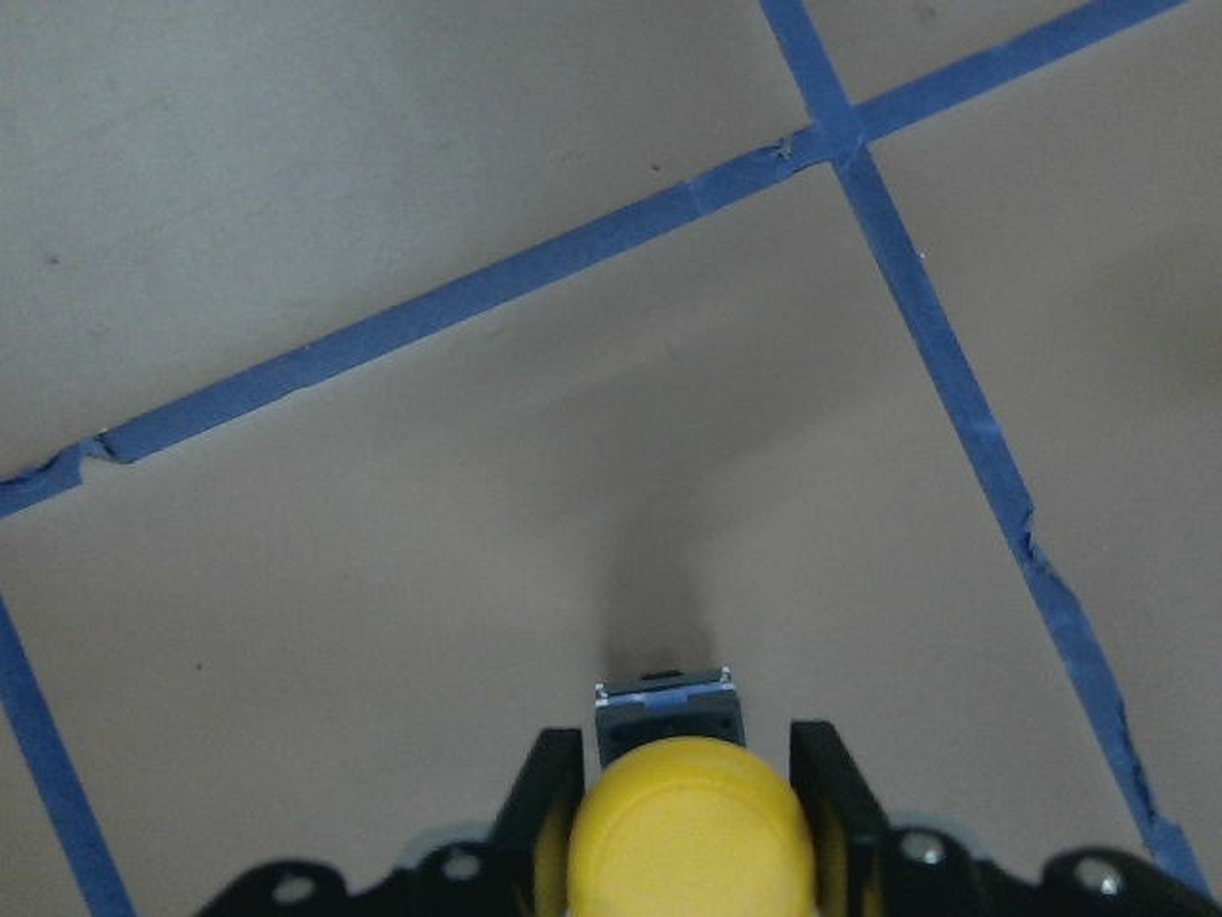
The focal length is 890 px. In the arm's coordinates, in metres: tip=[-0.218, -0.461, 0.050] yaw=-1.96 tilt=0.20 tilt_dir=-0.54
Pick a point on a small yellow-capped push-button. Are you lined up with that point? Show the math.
Small yellow-capped push-button: at (690, 826)
Where the gripper would land: (681, 780)
Offset right in the picture ~ 0.000 m
Offset up in the picture ~ -0.002 m
Picture right, in the arm's axes = (cos(yaw), sin(yaw)) = (cos(-1.96), sin(-1.96)) = (-0.379, -0.925)
Picture up, in the arm's axes = (-sin(yaw), cos(yaw)) = (0.925, -0.379)
Move = offset right * picture right + offset up * picture up = 0.000 * (-0.379, -0.925) + (-0.002) * (0.925, -0.379) = (-0.002, 0.001) m
Target = tip + move = (-0.218, -0.461) + (-0.002, 0.001) = (-0.220, -0.460) m
Length of the move = sqrt((-0.002)**2 + 0.001**2) = 0.002 m
Lined up (within 0.02 m)? 0.002 < 0.02, so yes
